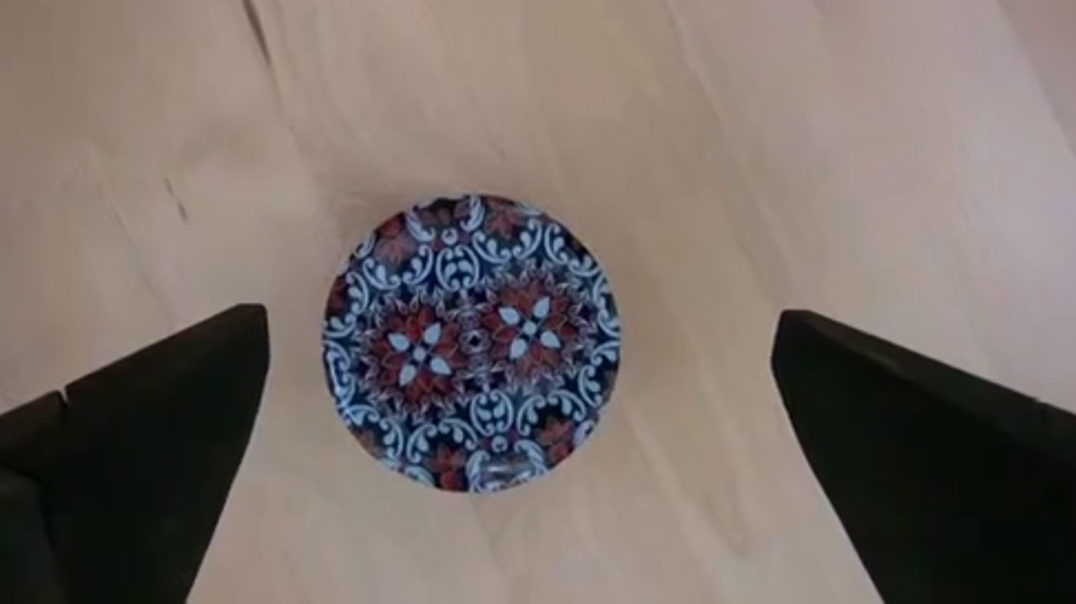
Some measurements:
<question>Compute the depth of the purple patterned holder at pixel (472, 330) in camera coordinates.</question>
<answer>about 14.6 cm</answer>
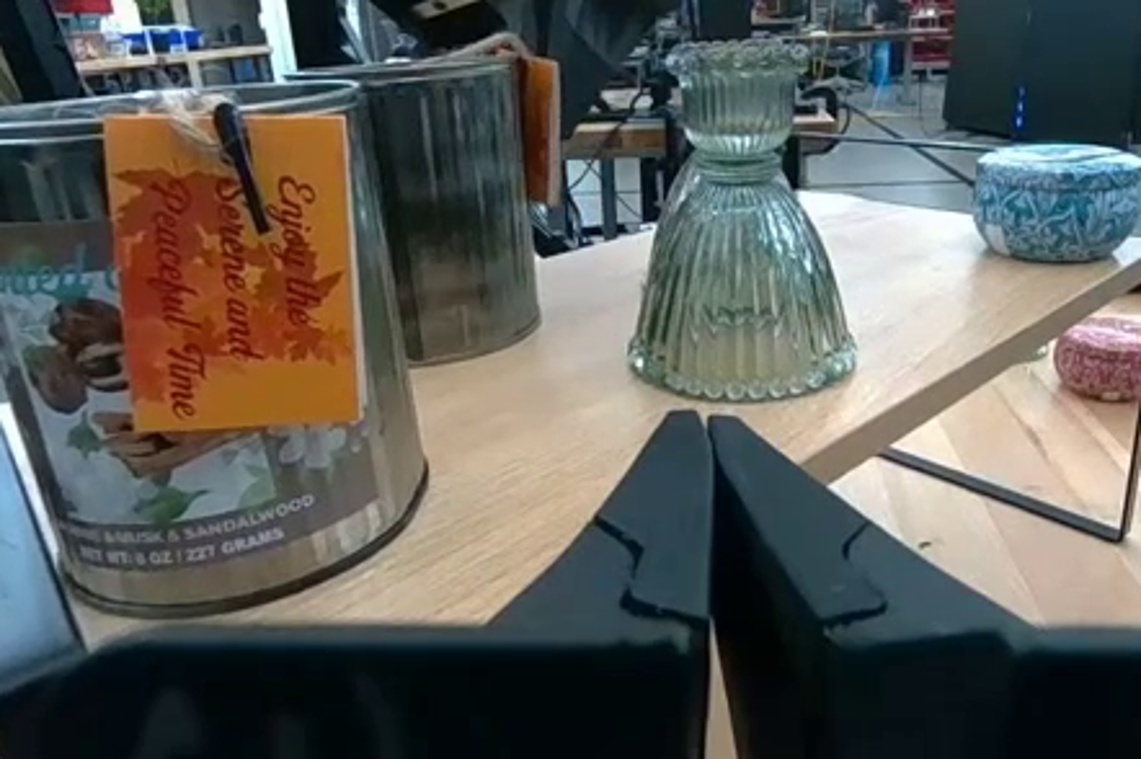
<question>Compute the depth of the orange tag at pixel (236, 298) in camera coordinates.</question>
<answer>about 13.0 cm</answer>
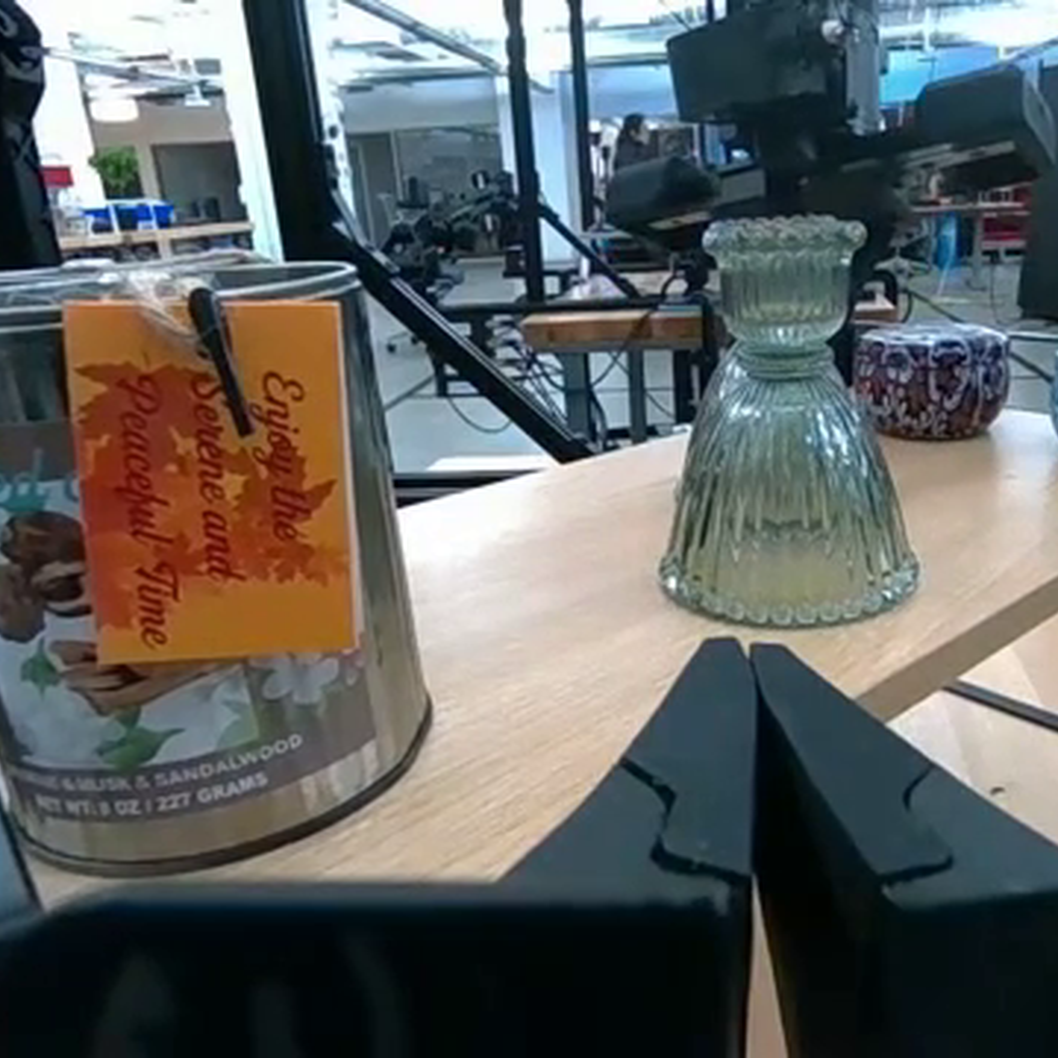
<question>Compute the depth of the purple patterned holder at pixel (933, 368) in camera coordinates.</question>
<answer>about 38.9 cm</answer>
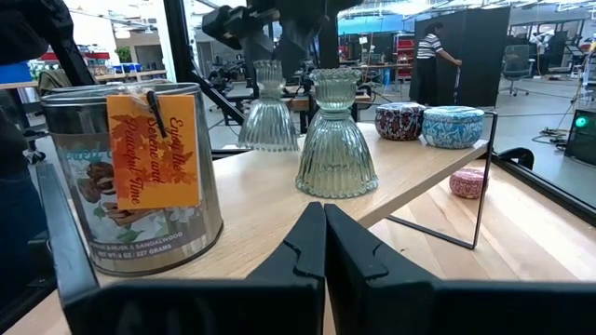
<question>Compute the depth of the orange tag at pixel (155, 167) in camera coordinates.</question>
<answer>about 13.0 cm</answer>
